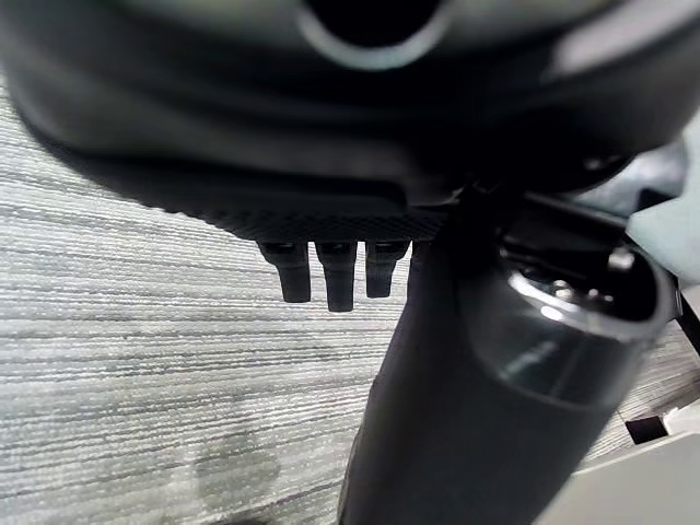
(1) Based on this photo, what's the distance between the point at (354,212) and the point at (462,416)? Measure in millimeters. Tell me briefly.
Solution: They're about 47 millimeters apart.
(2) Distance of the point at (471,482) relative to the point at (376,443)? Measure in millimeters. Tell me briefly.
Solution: Roughly 24 millimeters in a straight line.
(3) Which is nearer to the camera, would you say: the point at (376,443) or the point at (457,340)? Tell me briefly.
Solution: Should be the point at (457,340).
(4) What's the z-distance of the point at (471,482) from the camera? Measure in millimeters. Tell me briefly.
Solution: 68 millimeters, roughly.
